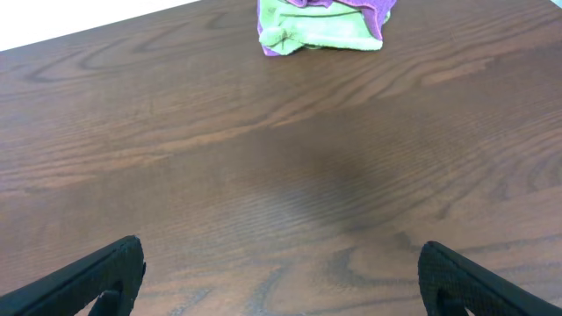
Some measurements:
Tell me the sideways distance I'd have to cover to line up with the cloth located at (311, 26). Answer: right by 45 millimeters
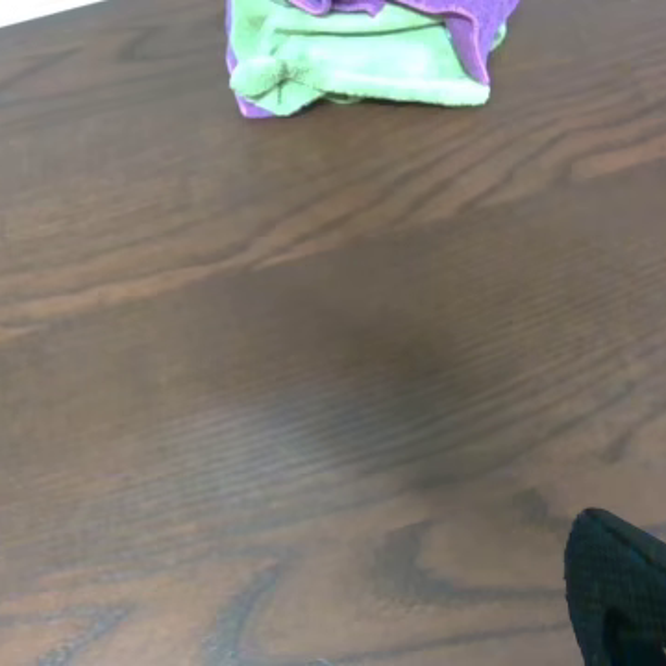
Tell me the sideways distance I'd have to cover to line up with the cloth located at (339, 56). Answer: right by 45 millimeters
